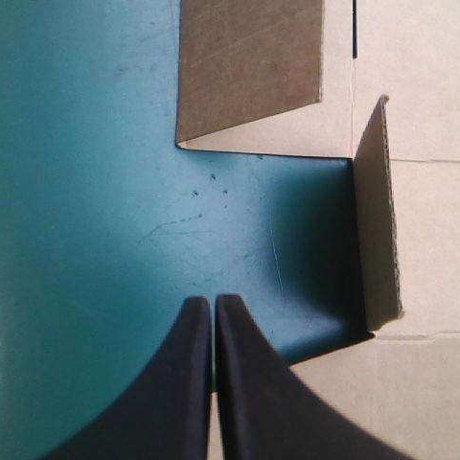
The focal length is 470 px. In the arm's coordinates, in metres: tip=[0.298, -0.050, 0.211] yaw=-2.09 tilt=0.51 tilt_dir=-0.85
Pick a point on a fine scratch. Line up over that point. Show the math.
Fine scratch: pixel (275, 251)
Where the gripper would land: (166, 295)
Error right in the image ≈ 0.062 m
Error up in the image ≈ 0.023 m
Image right, in the arm's axes = (cos(yaw), sin(yaw)) = (cos(-2.09), sin(-2.09)) = (-0.496, -0.868)
Image up, in the arm's axes = (-sin(yaw), cos(yaw)) = (0.868, -0.496)
Move = error right * image right + error up * image up = 0.062 * (-0.496, -0.868) + 0.023 * (0.868, -0.496) = (-0.011, -0.065) m
Target = tip + move = (0.298, -0.050) + (-0.011, -0.065) = (0.287, -0.115) m
Length of the move = sqrt((-0.011)^2 + (-0.065)^2) = 0.066 m
Lined up before the move (within 0.02 m)? 0.066 >= 0.02, so no
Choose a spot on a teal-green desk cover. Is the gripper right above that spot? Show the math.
Teal-green desk cover: pixel (64, 229)
Where the gripper would land: (166, 295)
Error right in the image ≈ -0.054 m
Error up in the image ≈ 0.037 m
Image right, in the arm's axes = (cos(yaw), sin(yaw)) = (cos(-2.09), sin(-2.09)) = (-0.496, -0.868)
Image up, in the arm's axes = (-sin(yaw), cos(yaw)) = (0.868, -0.496)
Move = error right * image right + error up * image up = -0.054 * (-0.496, -0.868) + 0.037 * (0.868, -0.496) = (0.059, 0.029) m
Target = tip + move = (0.298, -0.050) + (0.059, 0.029) = (0.357, -0.021) m
Length of the move = sqrt(0.059^2 + 0.029^2) = 0.066 m
Lined up (within 0.02 m)? 0.066 >= 0.02, so no
